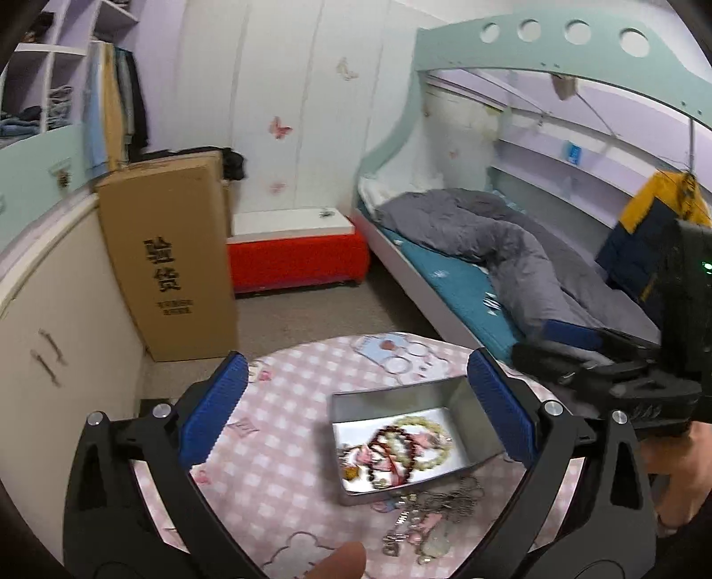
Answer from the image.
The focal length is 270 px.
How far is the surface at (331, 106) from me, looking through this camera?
134.3 centimetres
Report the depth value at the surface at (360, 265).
158.5 centimetres
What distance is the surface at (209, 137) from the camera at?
118.4 centimetres
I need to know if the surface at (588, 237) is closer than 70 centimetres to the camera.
no
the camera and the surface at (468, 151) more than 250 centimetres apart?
no
